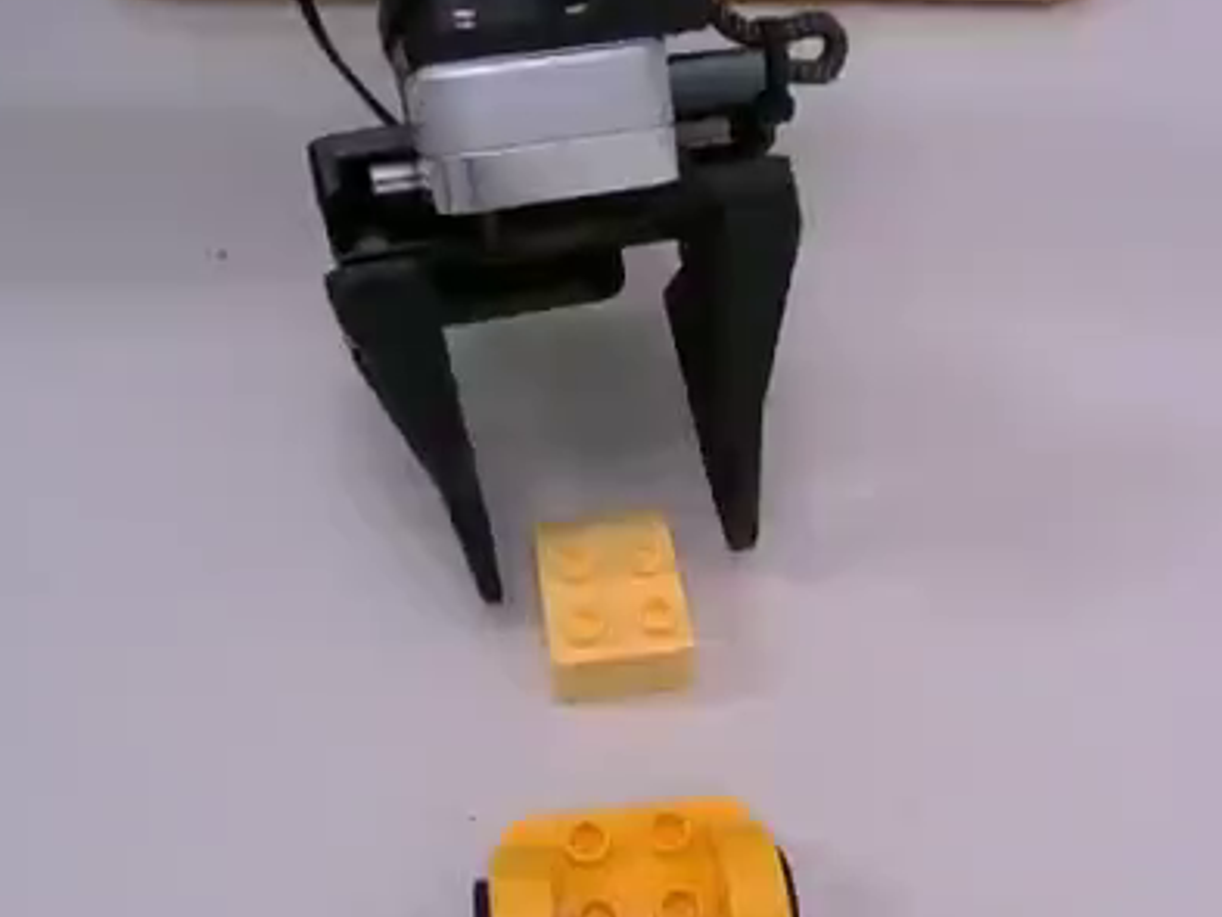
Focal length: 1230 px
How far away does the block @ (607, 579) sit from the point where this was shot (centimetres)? about 27.6 centimeters
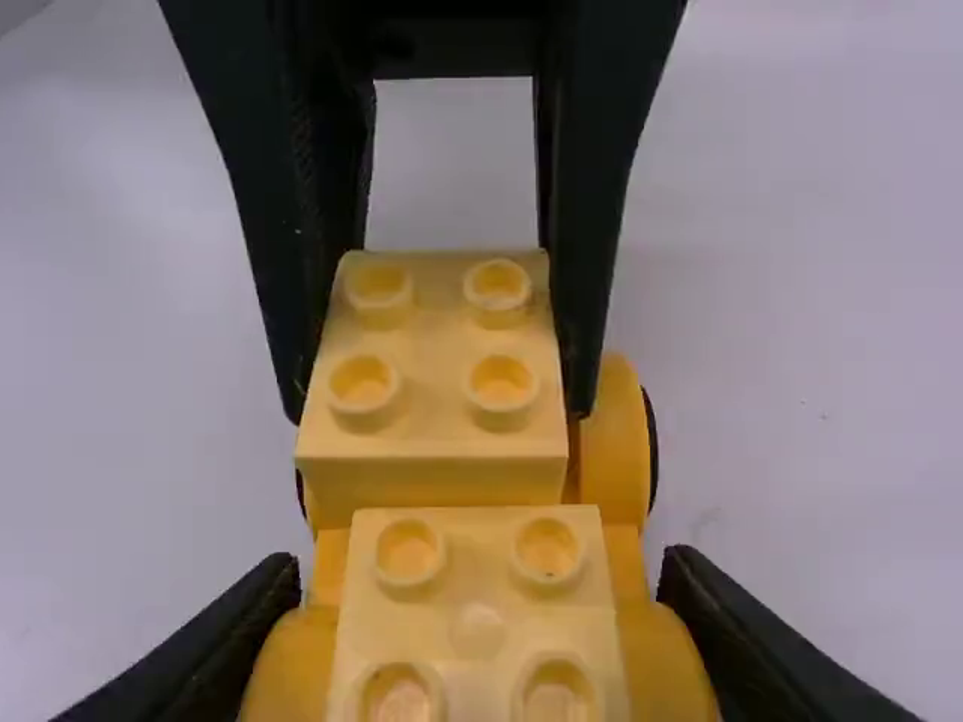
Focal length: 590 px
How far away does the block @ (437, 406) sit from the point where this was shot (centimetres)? about 7.4 centimeters
